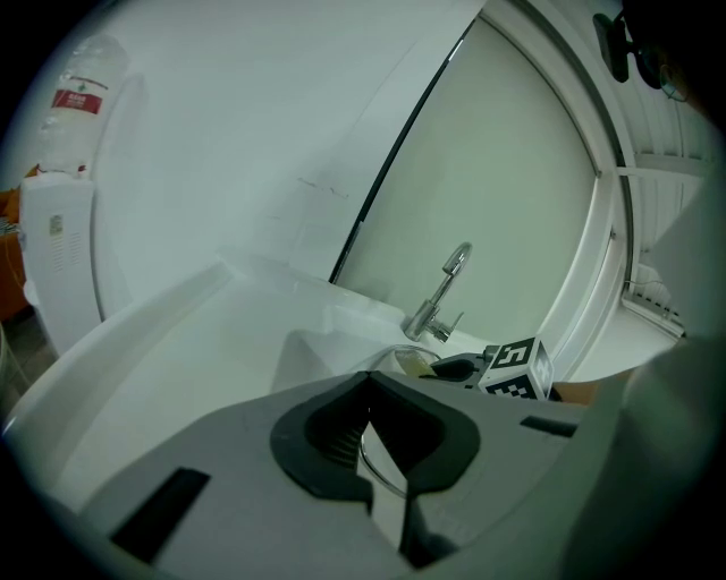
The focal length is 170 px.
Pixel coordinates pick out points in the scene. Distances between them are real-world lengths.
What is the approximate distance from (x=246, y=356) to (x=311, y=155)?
0.395m

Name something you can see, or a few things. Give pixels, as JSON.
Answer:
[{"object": "lid", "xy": [383, 462]}]

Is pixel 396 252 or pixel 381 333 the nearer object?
pixel 381 333

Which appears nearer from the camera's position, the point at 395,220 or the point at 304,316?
the point at 304,316

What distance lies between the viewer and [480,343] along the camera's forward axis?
0.603 metres

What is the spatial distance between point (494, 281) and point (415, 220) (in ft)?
1.638

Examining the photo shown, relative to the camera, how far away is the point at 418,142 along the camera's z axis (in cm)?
45.2

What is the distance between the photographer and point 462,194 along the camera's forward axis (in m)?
0.534

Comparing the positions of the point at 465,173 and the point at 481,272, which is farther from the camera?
the point at 481,272

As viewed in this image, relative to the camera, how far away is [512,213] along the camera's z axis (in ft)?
1.956

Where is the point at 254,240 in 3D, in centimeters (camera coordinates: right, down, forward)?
(-24.9, -10.8, 34.3)

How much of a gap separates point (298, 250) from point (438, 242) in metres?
0.470

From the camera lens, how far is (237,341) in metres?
0.204

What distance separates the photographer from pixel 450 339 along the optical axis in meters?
0.532

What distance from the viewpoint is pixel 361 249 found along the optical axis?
1.777ft

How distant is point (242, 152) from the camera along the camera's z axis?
10.73 inches

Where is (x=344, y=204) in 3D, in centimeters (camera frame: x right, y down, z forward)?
(-4.5, -18.4, 35.3)

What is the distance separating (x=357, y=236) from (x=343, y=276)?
0.461 feet
